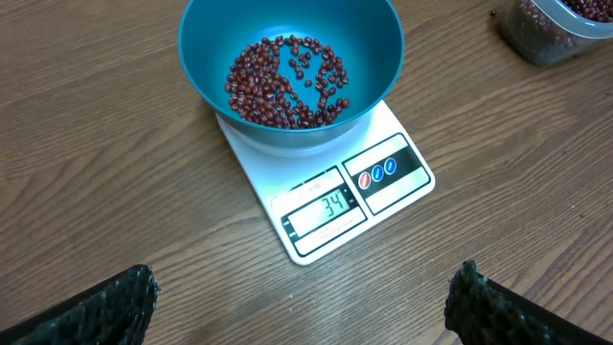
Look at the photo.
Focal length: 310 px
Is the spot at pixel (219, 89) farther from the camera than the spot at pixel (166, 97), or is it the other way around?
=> the spot at pixel (166, 97)
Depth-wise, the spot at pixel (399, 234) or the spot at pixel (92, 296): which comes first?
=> the spot at pixel (92, 296)
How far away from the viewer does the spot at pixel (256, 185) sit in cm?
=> about 26.9 cm
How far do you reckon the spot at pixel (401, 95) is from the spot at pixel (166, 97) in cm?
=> about 24.9 cm
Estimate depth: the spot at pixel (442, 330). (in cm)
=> about 25.6 cm
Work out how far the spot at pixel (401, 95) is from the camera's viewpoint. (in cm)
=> about 33.8 cm
